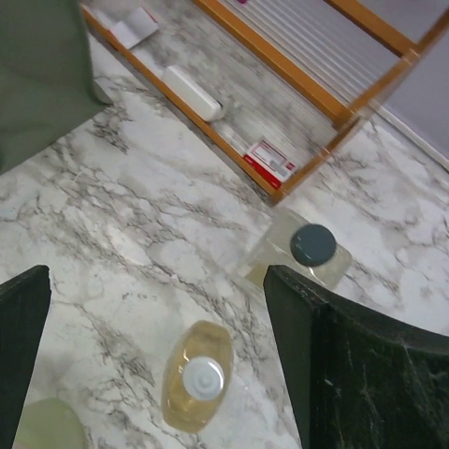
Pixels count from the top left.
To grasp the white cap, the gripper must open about 3 centimetres.
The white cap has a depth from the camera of 26 centimetres.
